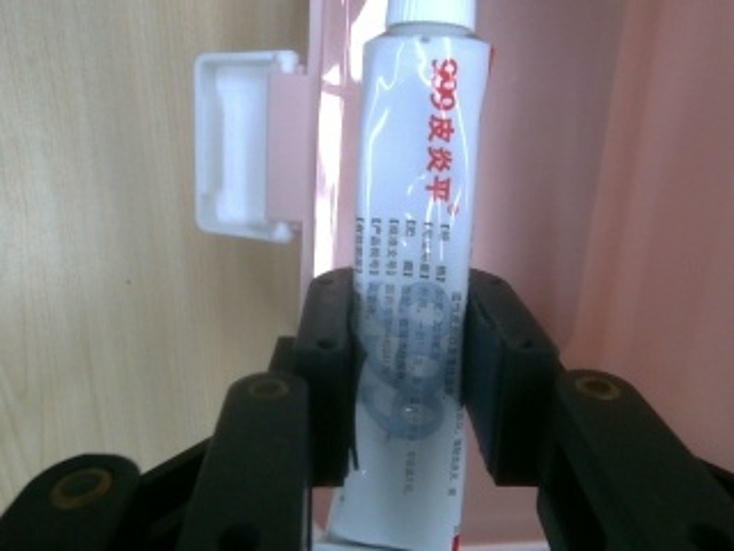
camera to the point at (524, 297) distance pls
(in cm) Just the number.
27.3
How far is the ointment tube from where the picture was taken in cm? Just the number. If something is missing from the image, reply "NOT_FOUND".
7.3
Which is closest to the camera between the point at (88, 423) and the point at (260, 191)?
point at (260, 191)
